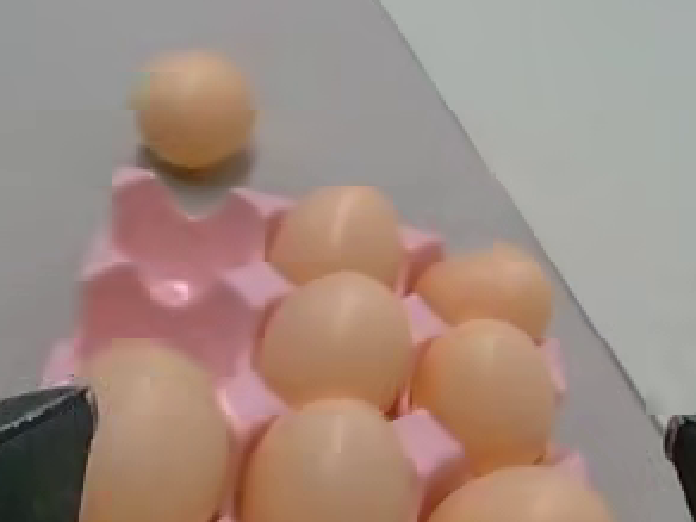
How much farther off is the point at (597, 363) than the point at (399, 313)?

74 millimeters

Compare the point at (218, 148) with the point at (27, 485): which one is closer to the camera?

the point at (27, 485)

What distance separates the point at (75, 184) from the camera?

324 millimeters

